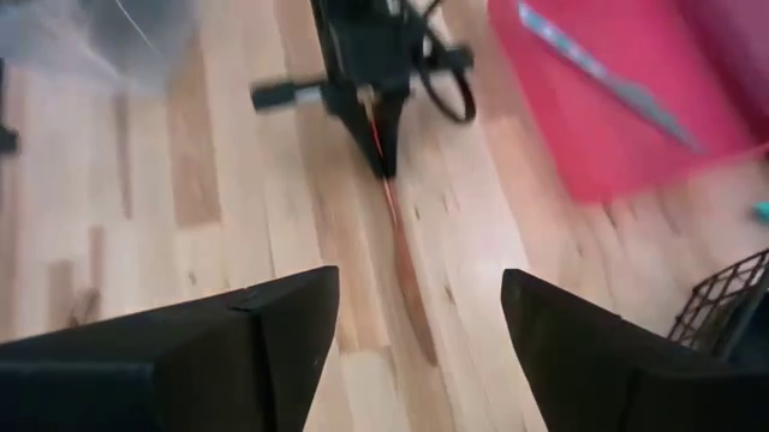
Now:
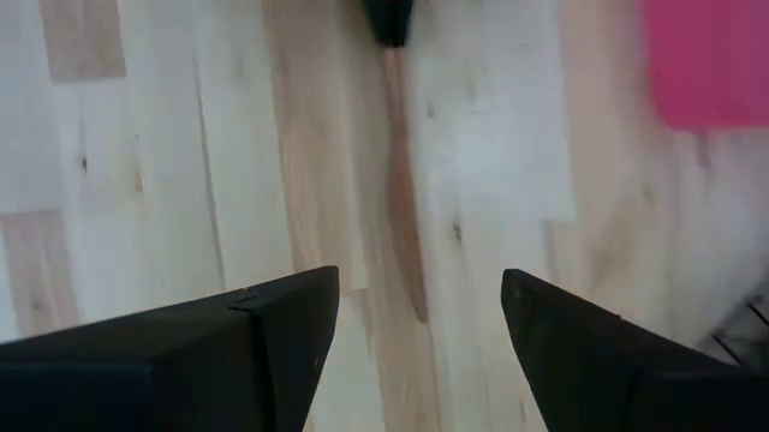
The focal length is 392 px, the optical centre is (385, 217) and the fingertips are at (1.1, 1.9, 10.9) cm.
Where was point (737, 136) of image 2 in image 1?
[631, 205]
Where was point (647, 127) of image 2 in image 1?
[567, 208]
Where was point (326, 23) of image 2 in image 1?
[344, 172]
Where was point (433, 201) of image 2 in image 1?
[429, 276]
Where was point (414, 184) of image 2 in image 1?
[414, 265]
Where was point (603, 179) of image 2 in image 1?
[545, 245]
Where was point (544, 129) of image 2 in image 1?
[497, 216]
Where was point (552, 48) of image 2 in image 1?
[491, 165]
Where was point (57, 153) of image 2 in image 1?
[176, 273]
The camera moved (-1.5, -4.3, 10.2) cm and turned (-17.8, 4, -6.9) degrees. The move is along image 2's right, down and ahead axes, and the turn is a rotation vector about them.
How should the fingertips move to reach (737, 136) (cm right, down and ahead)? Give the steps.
Same point in image 1: (631, 205)
Lens distortion: small
Without the rotation = (631, 205) rotated by (17.8, -4, 6.9) degrees = (612, 110)
Shift in x = 612 - 737 = -125 px
Pixels from centre = 612 - 385 = 227 px
Depth = (focal length * move right - pixels from centre * move ahead) / shift = (392 * (-1.5) - 227 * 10.2) / (-125) = (-588 - 2315.4) / (-125) = -2903.4 / (-125) = 23.2 cm
Right of the camera ≈ 21.1 cm
Down from the camera ≈ -4.9 cm
Offset = (right, down, depth) - fingertips = (21.1, -4.9, 23.2) - (1.1, 1.9, 10.9) = (20.0, -6.8, 12.3) cm
Between the fingers? no
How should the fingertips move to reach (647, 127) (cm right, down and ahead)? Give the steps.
Same point in image 1: (567, 208)
Lens distortion: small
Without the rotation = (567, 208) rotated by (17.8, -4, 6.9) degrees = (550, 105)
Shift in x = 550 - 647 = -97 px
Pixels from centre = 550 - 385 = 165 px
Depth = (focal length * move right - pixels from centre * move ahead) / shift = (392 * (-1.5) - 165 * 10.2) / (-97) = (-588 - 1683) / (-97) = -2271 / (-97) = 23.4 cm
Right of the camera ≈ 15.8 cm
Down from the camera ≈ -5.5 cm
Offset = (right, down, depth) - fingertips = (15.8, -5.5, 23.4) - (1.1, 1.9, 10.9) = (14.7, -7.4, 12.5) cm
Between the fingers? no
